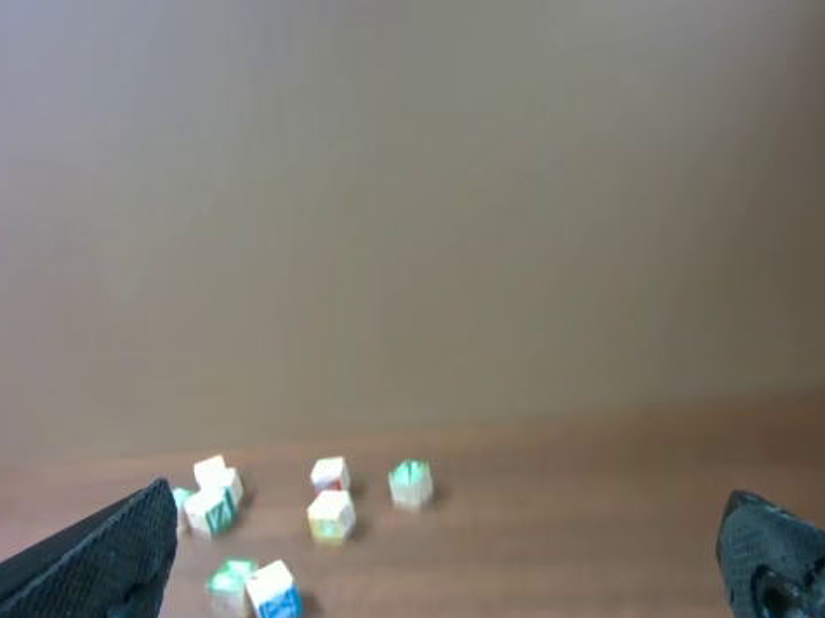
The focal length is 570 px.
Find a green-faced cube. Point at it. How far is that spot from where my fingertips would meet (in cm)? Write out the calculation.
Where the fingertips would meet: at (446, 517), depth: about 9.5 cm
Green-faced cube: at (409, 478), depth: about 52.8 cm
Ahead = object depth - fingertip depth = 52.8 - 9.5 = 43.3 cm
Right of the fingertips: about -3.6 cm
Down from the fingertips: about 12.2 cm
Total distance = sqrt(ahead^2 + right^2 + down^2) = sqrt(43.3^2 + (-3.6)^2 + 12.2^2) = 45.1 cm
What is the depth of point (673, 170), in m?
0.554
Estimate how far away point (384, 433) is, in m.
0.678
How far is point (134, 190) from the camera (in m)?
0.614
